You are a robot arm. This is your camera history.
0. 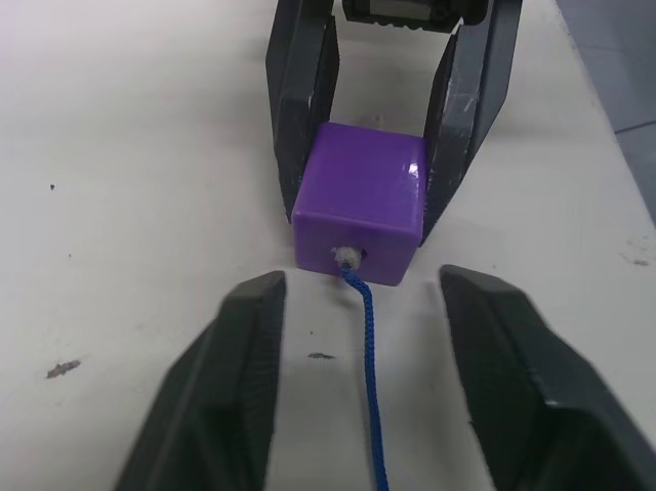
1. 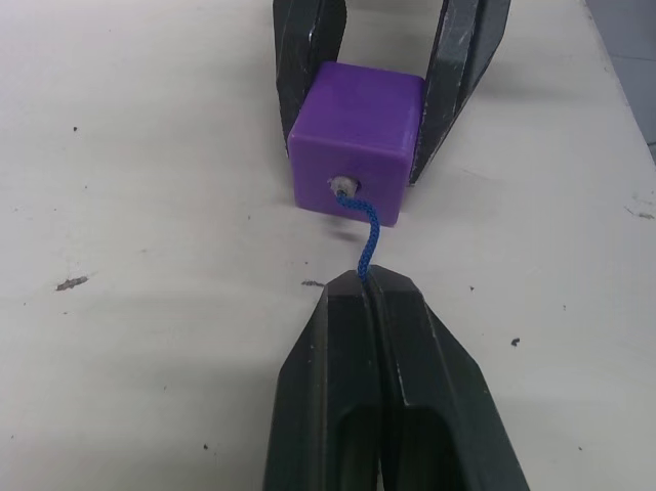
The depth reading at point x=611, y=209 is 11cm.
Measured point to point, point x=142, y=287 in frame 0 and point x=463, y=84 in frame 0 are 9cm apart.
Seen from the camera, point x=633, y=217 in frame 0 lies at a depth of 12cm.
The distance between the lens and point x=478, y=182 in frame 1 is 12cm.
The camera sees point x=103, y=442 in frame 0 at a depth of 9cm.
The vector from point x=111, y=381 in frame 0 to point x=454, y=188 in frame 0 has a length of 9cm.
